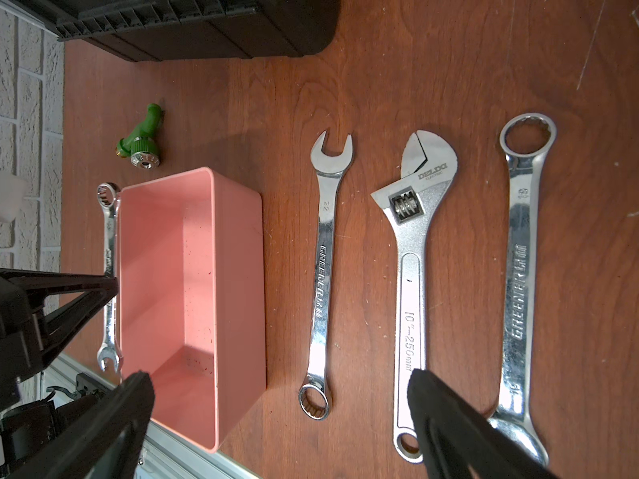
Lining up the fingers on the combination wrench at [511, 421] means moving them 15cm right and 10cm down.
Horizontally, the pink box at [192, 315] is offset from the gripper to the left.
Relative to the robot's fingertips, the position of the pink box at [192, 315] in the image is higher.
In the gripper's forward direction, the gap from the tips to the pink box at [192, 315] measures 22cm.
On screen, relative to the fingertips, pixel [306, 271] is higher.
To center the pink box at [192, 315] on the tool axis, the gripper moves 13cm left and 16cm down.
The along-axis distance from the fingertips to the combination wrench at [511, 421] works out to 5cm.
